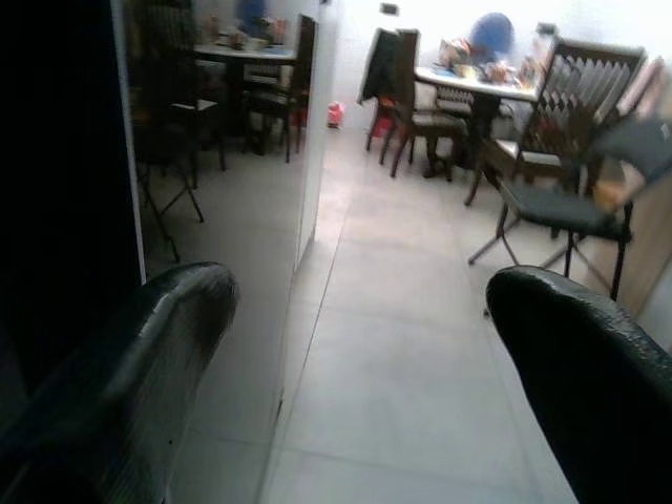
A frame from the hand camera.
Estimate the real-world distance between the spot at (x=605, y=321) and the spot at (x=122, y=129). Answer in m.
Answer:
0.161
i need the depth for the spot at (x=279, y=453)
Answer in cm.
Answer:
95.4
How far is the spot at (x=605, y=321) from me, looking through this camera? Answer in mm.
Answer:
71
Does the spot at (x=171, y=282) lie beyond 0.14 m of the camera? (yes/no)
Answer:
no
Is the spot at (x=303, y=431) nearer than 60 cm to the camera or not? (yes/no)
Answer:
no
